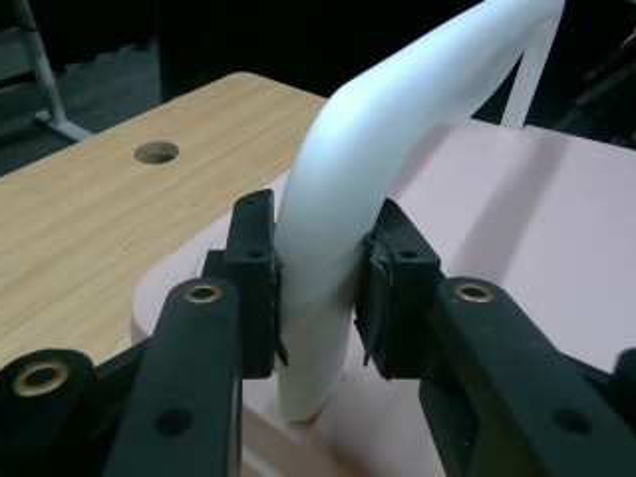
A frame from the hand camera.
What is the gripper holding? A smooth, curved white tube or handle
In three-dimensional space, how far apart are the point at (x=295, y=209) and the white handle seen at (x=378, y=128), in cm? 2.4
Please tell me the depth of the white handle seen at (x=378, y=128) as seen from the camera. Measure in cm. 9.1
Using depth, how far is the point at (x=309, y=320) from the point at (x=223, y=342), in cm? 3.6
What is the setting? It is an indoor space with a light wood-look tabletop that has a round hole in it, and a dark background.
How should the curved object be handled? Grip its smooth surface firmly and evenly so it doesn't slip or twist.
